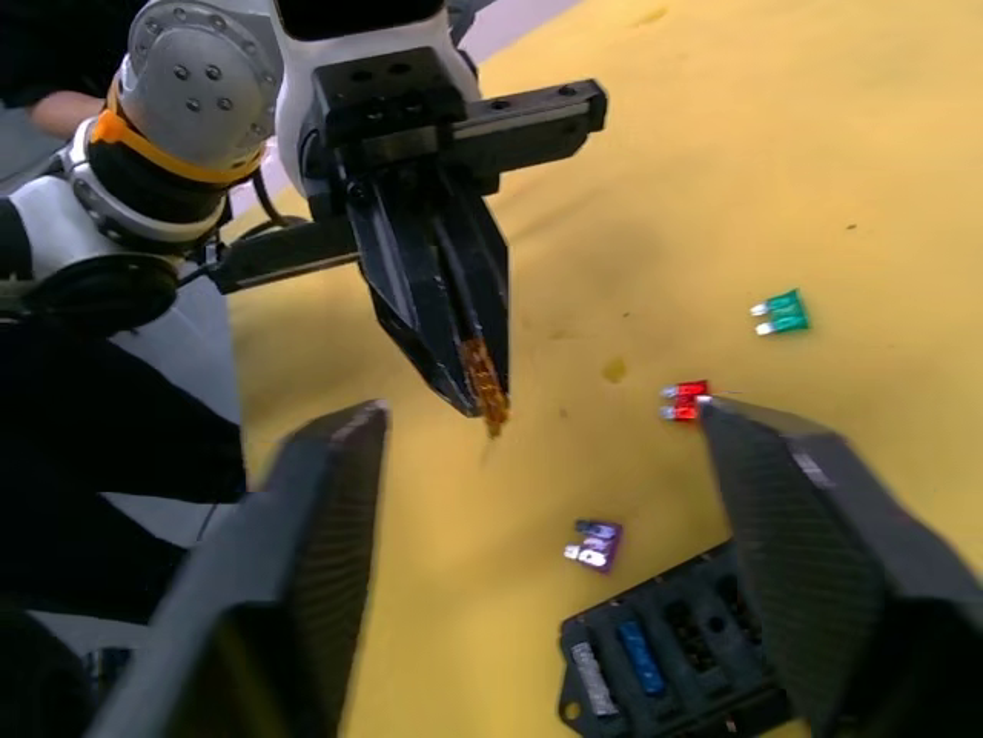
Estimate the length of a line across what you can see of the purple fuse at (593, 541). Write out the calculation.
Real size ≈ 1.6 cm
Opposite edges: (585, 565), (600, 522)
Apparent size = √((600 - 585)² + (565 - 522)²) = 46 px
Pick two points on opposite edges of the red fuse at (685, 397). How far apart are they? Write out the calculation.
Real size ≈ 1.6 cm
Opposite edges: (685, 382), (685, 420)
Apparent size = 420 - 382 = 38 px
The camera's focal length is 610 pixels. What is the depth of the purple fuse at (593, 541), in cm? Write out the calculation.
Distance = focal length × real size / apparent size = 610 × 1.6 / 46 = 21.2 cm
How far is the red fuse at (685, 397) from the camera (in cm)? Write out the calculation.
Distance = focal length × real size / apparent size = 610 × 1.6 / 38 = 25.7 cm
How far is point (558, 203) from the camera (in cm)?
33.7
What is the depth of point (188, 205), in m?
0.27
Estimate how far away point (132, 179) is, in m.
0.25
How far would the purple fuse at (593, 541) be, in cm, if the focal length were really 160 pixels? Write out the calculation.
Distance = focal length × real size / apparent size = 160 × 1.6 / 46 = 5.6 cm
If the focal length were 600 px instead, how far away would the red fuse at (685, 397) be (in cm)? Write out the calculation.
Distance = focal length × real size / apparent size = 600 × 1.6 / 38 = 25.3 cm
